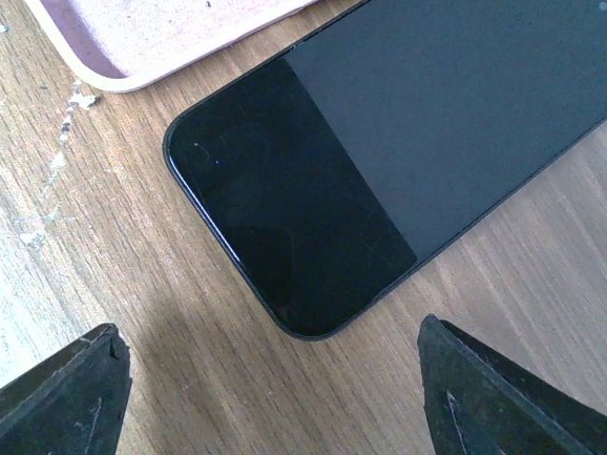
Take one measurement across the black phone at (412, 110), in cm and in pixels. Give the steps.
Actual size ~ 7.0 cm
Edge pixels: (345, 13), (484, 215)
Apparent size = sqrt((484 - 345)**2 + (215 - 13)**2) = 245 px
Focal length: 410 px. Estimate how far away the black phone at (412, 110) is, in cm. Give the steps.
Depth = focal length * actual size / apparent size = 410 * 7.0 / 245 = 11.7 cm
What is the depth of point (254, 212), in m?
0.108
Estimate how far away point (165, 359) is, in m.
0.106
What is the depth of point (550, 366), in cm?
11.9
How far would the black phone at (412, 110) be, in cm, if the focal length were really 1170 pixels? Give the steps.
Depth = focal length * actual size / apparent size = 1170 * 7.0 / 245 = 33.4 cm
